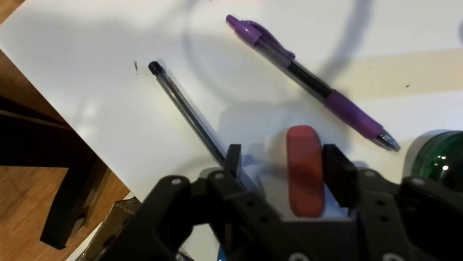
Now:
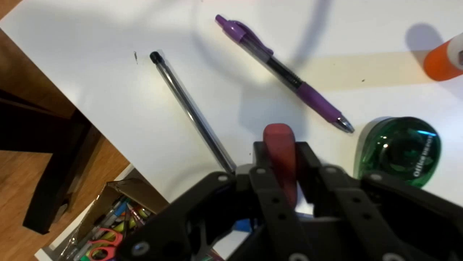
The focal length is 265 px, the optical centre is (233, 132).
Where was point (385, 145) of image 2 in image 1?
[444, 168]
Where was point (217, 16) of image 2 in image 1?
[228, 17]
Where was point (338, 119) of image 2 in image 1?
[379, 134]
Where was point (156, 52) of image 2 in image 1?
[155, 62]
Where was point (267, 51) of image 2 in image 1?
[288, 54]
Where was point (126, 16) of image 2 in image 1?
[125, 22]
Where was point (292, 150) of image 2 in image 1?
moved
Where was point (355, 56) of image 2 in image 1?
[397, 56]
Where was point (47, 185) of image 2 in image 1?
[63, 199]
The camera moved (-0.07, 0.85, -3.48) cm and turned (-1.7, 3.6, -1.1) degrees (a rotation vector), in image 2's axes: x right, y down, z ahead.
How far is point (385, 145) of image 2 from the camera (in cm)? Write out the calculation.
In image 1: (444, 168)
Lens distortion: small
Without the rotation = (444, 168) rotated by (1.7, -3.6, 1.1) degrees = (417, 162)
Parallax in x = 417 - 385 = 32 px
Pixels from centre = 417 - 233 = 184 px
Depth = (focal length · move right - pixels from centre · move ahead) / parallax = (265 · (-0.07) - 184 · (-3.48)) / 32 = (-18.55 - (-640.32)) / 32 = 621.77 / 32 = 19.4 cm
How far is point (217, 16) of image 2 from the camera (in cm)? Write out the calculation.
In image 1: (228, 17)
Lens distortion: small
Without the rotation = (228, 17) rotated by (1.7, -3.6, 1.1) degrees = (213, 7)
Parallax in y = 7 - 16 = -9 px, too small to triangulate
Depth ≈ 21.8 cm
